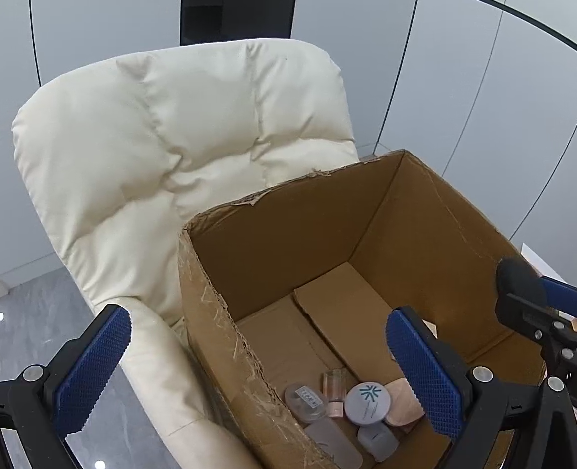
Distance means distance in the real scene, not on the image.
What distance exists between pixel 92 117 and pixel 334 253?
356 mm

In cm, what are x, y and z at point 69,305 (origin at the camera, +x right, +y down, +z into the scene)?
(-69.1, 24.0, 77.4)

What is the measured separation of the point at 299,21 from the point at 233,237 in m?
0.89

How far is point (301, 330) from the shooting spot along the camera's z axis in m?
0.40

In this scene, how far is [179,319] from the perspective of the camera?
1.168 ft

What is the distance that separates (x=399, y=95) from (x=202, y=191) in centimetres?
136.9

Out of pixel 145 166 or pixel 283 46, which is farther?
pixel 283 46

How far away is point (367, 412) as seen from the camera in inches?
12.15

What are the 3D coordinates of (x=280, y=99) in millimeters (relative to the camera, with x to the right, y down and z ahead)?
(-9, -205, 434)

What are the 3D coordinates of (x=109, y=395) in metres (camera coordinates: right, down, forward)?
(-0.470, 0.449, 0.639)

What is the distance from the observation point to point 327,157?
0.49 meters

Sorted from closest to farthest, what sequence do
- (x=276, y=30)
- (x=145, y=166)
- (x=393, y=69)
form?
(x=145, y=166), (x=276, y=30), (x=393, y=69)

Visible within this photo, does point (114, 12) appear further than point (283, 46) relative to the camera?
Yes

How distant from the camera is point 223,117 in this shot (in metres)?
0.39

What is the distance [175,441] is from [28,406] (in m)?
0.19

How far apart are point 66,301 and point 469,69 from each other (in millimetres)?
1816

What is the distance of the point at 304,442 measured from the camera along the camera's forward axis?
12.6 centimetres

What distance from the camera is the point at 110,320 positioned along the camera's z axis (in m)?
0.09

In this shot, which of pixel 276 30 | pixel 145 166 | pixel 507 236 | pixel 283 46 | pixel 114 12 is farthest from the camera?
pixel 507 236

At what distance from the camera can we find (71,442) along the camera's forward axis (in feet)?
1.66

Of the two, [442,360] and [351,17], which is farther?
[351,17]

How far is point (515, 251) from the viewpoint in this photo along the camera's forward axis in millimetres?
272

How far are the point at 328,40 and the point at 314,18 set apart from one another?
11.8 centimetres
